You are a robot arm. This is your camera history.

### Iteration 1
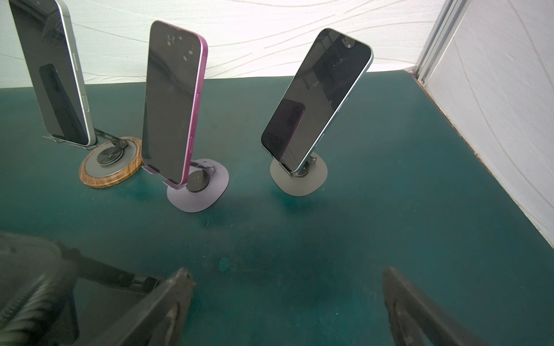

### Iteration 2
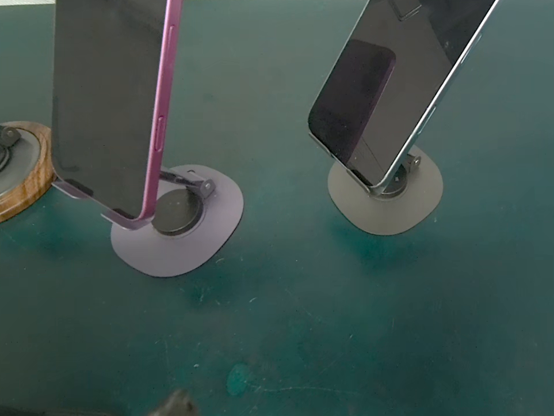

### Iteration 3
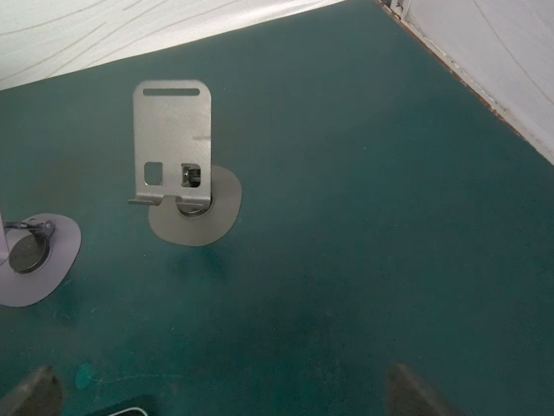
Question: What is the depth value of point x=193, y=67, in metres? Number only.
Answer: 0.41

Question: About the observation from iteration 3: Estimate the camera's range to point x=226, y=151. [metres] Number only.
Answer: 0.33

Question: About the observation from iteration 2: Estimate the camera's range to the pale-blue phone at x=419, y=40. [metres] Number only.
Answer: 0.20

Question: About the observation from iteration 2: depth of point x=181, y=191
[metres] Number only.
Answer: 0.31

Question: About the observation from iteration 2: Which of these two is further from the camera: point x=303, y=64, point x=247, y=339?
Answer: point x=303, y=64

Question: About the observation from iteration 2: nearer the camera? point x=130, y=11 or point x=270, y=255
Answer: point x=130, y=11

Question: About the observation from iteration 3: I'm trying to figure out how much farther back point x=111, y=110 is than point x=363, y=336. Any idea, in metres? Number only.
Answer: 0.14

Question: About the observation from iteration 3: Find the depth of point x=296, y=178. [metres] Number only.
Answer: 0.31

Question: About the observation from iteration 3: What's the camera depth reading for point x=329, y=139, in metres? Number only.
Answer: 0.33

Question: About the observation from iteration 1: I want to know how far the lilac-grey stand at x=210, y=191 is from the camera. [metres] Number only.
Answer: 0.28

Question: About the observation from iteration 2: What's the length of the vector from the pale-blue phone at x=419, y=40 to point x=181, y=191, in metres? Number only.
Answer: 0.20

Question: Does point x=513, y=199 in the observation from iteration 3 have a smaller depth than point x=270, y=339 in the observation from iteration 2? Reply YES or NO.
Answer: NO.

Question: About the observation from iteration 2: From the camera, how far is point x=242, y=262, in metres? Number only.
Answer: 0.27

